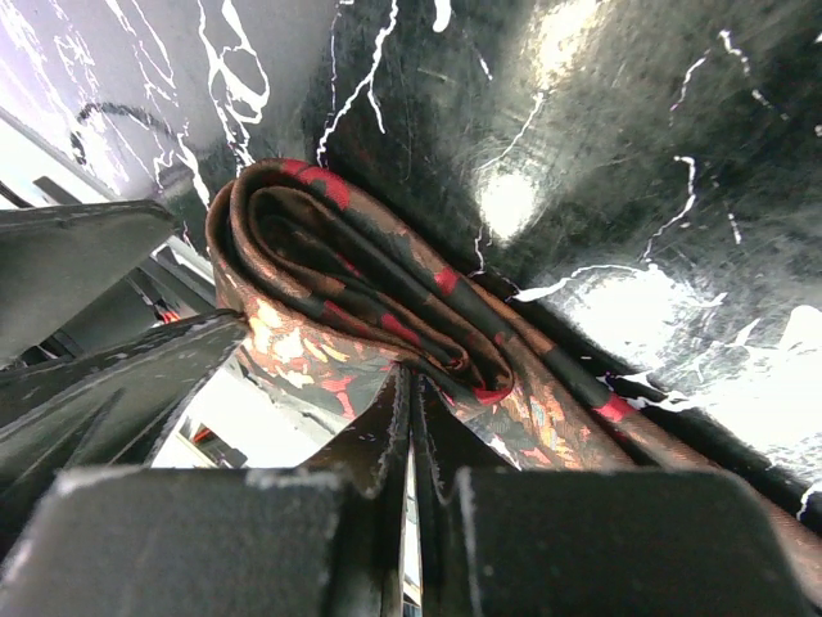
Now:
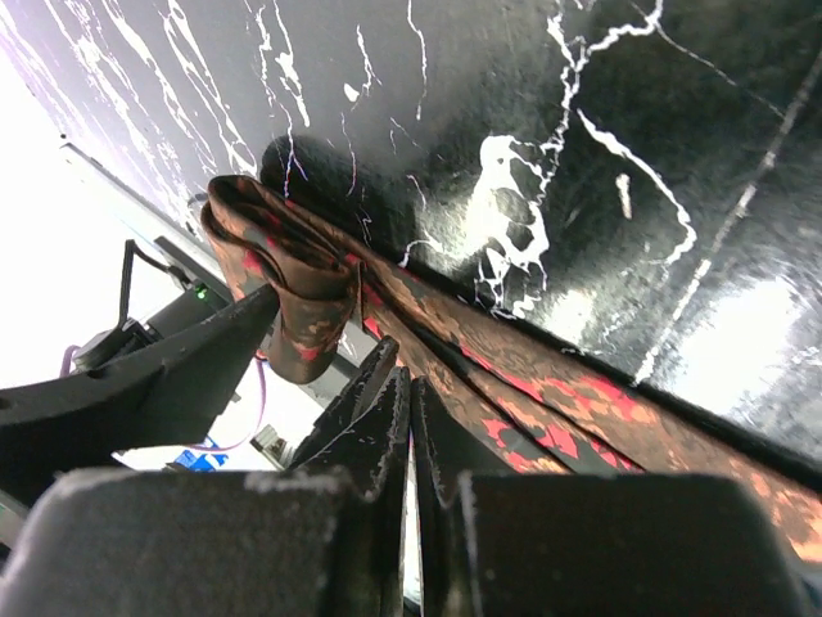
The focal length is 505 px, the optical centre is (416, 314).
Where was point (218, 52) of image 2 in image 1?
out of view
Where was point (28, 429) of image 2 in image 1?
out of view
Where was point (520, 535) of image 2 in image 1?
on the gripper
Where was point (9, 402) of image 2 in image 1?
moved
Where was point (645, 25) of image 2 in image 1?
out of view
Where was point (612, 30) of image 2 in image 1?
out of view
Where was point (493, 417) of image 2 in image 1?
hidden
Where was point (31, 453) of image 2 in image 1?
out of view
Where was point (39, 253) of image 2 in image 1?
out of view
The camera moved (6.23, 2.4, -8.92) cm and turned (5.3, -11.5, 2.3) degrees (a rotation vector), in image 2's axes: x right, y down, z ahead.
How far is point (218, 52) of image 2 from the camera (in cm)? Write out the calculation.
Same point in image 1: out of view, so can't triangulate
Estimated depth ≈ 19.6 cm
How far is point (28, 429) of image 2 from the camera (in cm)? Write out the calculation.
Same point in image 1: out of view, so can't triangulate
Estimated depth ≈ 14.0 cm
